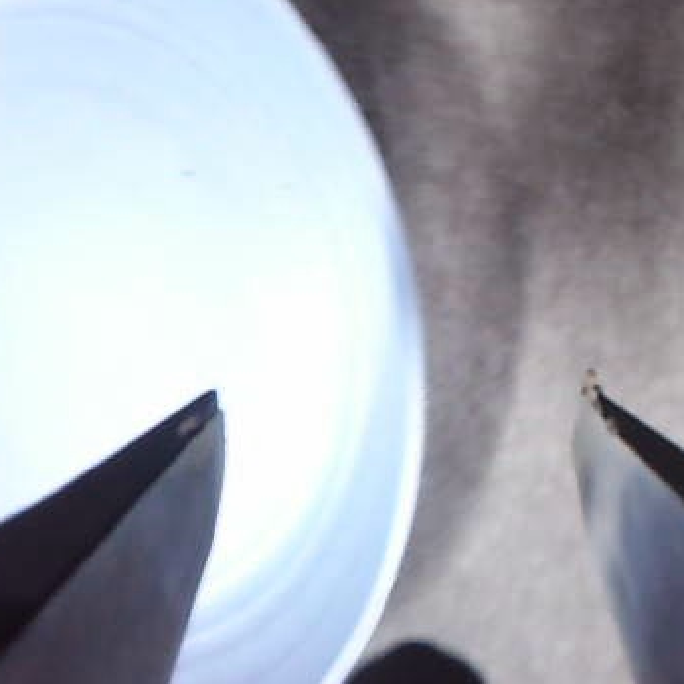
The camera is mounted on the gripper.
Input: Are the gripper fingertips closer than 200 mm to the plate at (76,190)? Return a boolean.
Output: true
